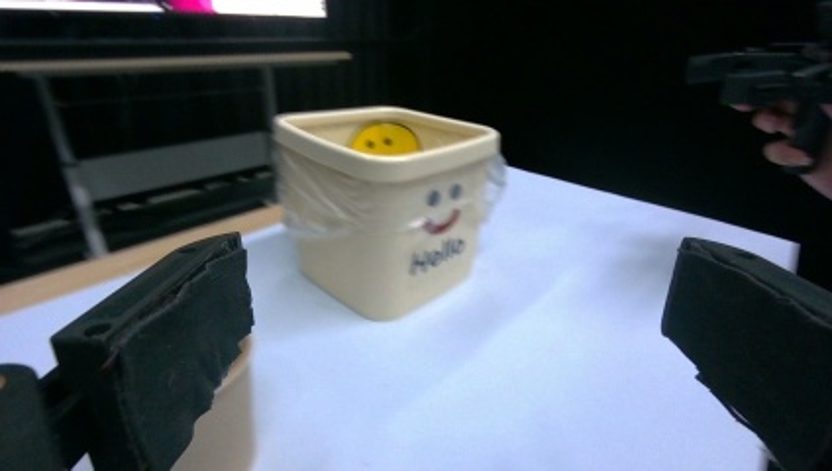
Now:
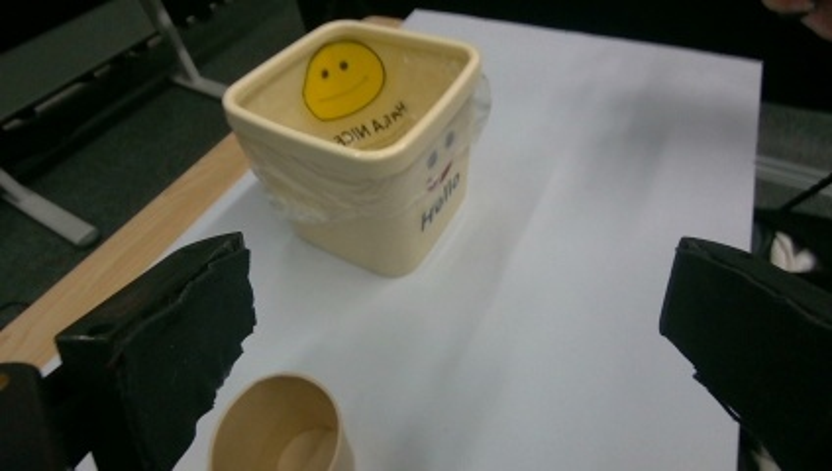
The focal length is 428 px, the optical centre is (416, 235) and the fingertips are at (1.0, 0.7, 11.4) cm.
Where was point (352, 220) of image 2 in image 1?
[347, 236]
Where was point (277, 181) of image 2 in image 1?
[297, 196]
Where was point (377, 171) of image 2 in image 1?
[375, 174]
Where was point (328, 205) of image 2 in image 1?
[330, 217]
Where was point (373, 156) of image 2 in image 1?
[375, 157]
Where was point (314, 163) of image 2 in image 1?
[327, 168]
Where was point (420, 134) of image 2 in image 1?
[424, 158]
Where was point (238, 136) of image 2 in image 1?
[279, 148]
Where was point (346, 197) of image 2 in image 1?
[346, 205]
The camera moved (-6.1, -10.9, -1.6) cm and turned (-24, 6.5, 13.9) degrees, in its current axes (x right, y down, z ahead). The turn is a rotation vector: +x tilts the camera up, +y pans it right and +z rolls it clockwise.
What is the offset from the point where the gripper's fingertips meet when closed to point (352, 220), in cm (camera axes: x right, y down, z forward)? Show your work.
Match in image 1: (347, 236)
Lens distortion: small
With the camera's turn undone = (347, 236) rotated by (24, -6.5, -13.9) degrees = (267, 71)
Shift in y = 71 - 220 = -149 px
Pixels from centre = 71 - 235 = -164 px
Depth = (focal length * move down - pixels from centre * move ahead) / shift = (428 * (-10.9) - (-164) * (-1.6)) / (-149) = (-4665.2 - 262.4) / (-149) = -4927.6 / (-149) = 33.1 cm
Right of the camera = (x - centre x) * depth / focal length = (352 - 416) * 33.1 / 428 = -4.9 cm
Down from the camera = (y - centre y) * depth / focal length = (220 - 235) * 33.1 / 428 = -1.2 cm
From the fingertips = (right, down, depth) - fingertips = (-4.9, -1.2, 33.1) - (1.0, 0.7, 11.4) = (-5.9, -1.9, 21.7) cm
Is that point where the fingertips would close? no
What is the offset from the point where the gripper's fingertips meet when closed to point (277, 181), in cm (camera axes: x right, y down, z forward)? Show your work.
Match in image 1: (297, 196)
Lens distortion: small
With the camera's turn undone = (297, 196) rotated by (24, -6.5, -13.9) degrees = (192, 35)
Shift in y = 35 - 181 = -146 px
Pixels from centre = 35 - 235 = -200 px
Depth = (focal length * move down - pixels from centre * move ahead) / shift = (428 * (-10.9) - (-200) * (-1.6)) / (-146) = (-4665.2 - 320) / (-146) = -4985.2 / (-146) = 34.1 cm
Right of the camera = (x - centre x) * depth / focal length = (277 - 416) * 34.1 / 428 = -11.1 cm
Down from the camera = (y - centre y) * depth / focal length = (181 - 235) * 34.1 / 428 = -4.3 cm
From the fingertips = (right, down, depth) - fingertips = (-11.1, -4.3, 34.1) - (1.0, 0.7, 11.4) = (-12.1, -5.0, 22.7) cm
Is that point where the fingertips would close? no
